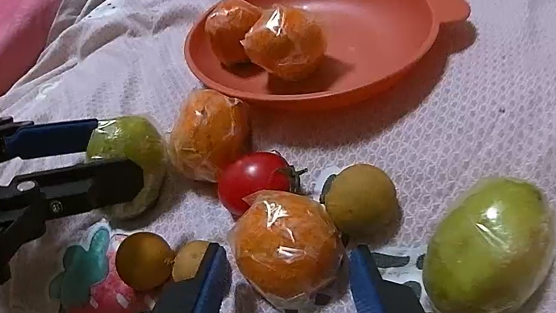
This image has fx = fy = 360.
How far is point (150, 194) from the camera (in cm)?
16.5
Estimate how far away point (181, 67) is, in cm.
22.9
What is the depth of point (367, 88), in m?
0.142
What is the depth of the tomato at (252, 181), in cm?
15.5
